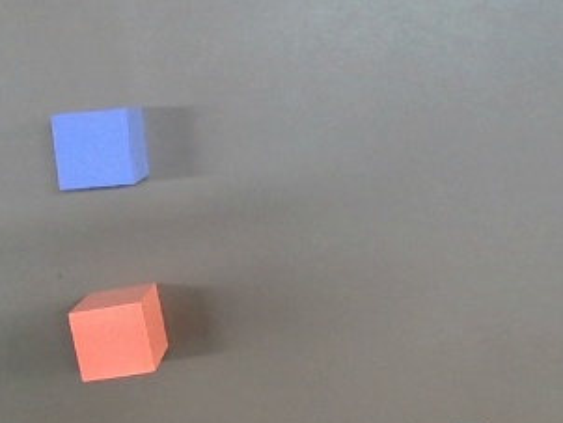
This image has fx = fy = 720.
width (the sky-blue block at (99, 144)): 7 cm.
the orange block at (120, 334) grip opening: 7 cm.
the sky-blue block at (99, 144) observed depth: 57 cm.
